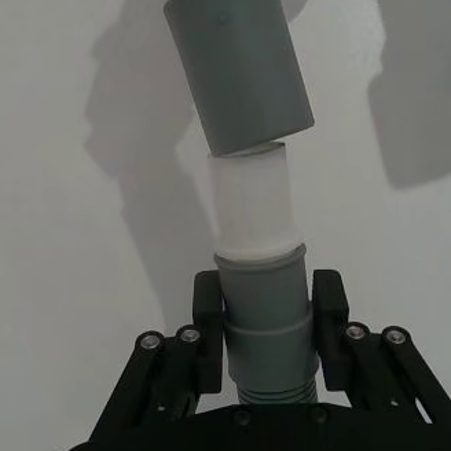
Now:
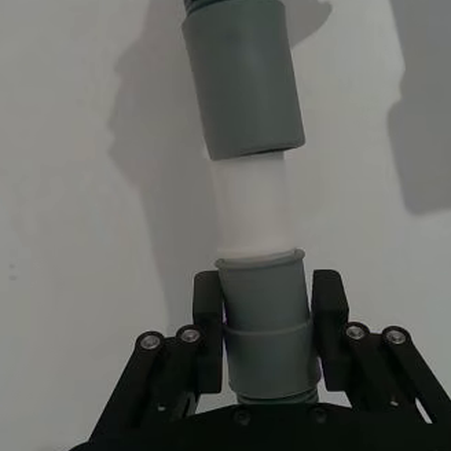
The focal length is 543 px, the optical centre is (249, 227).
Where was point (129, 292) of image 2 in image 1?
[109, 271]
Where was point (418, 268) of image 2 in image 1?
[400, 244]
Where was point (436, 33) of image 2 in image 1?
[414, 7]
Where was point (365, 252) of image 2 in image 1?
[346, 228]
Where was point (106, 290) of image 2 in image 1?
[85, 270]
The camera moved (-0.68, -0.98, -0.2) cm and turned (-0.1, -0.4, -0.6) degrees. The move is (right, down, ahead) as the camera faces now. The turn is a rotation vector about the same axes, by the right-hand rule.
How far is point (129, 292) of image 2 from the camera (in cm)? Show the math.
In image 1: (109, 271)
Lens distortion: small
Without the rotation = (109, 271) rotated by (0.1, 0.4, 0.6) degrees = (113, 269)
Shift in y = 269 - 292 = -23 px
Pixels from centre = 269 - 227 = 42 px
Depth = (focal length * move down - pixels from centre * move ahead) / shift = (543 * (-0.98) - 42 * (-0.2)) / (-23) = (-532.14 - (-8.4)) / (-23) = -523.74 / (-23) = 22.8 cm
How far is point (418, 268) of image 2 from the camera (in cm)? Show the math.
In image 1: (400, 244)
Lens distortion: small
Without the rotation = (400, 244) rotated by (0.1, 0.4, 0.6) degrees = (404, 245)
Shift in y = 245 - 268 = -23 px
Pixels from centre = 245 - 227 = 18 px
Depth = (focal length * move down - pixels from centre * move ahead) / shift = (543 * (-0.98) - 18 * (-0.2)) / (-23) = (-532.14 - (-3.6)) / (-23) = -528.54 / (-23) = 23.0 cm
